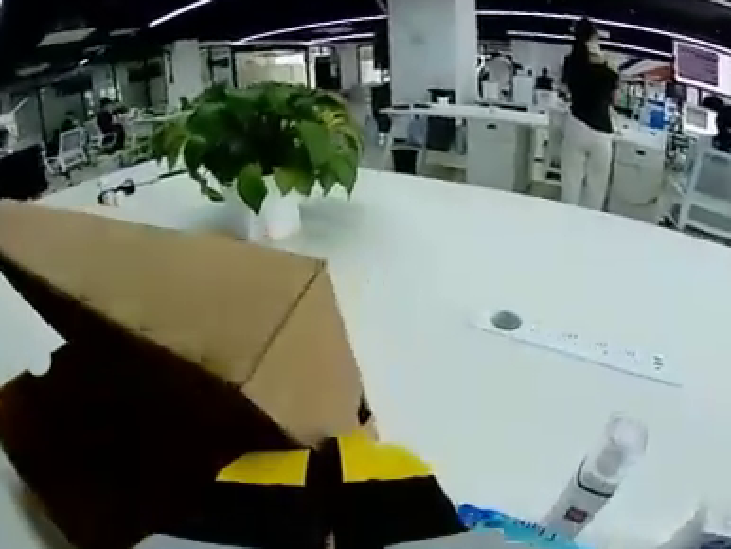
Query: Compared with the white bottle at x=591, y=479, is the potted plant at x=266, y=148 closer to the camera?
Result: No
Query: Compared with the spot at x=625, y=432, is the spot at x=502, y=447 closer to the camera?
Result: No
Query: Compared with the spot at x=599, y=101, is the spot at x=207, y=80 closer to the camera?
Result: No
Query: Say the depth of the spot at x=112, y=135.
Result: 4.69 m
